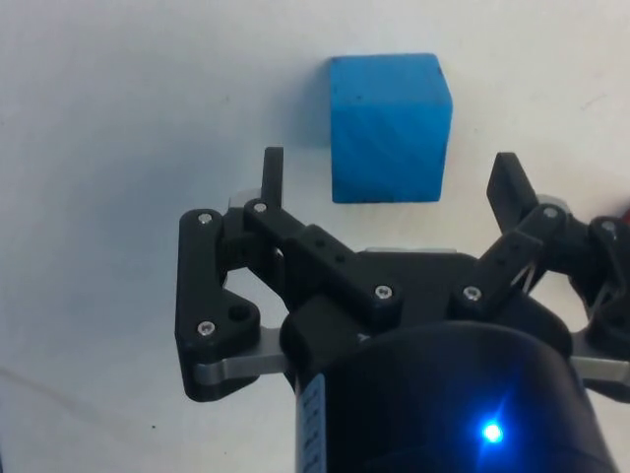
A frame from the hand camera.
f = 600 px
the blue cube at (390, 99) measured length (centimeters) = 6.8
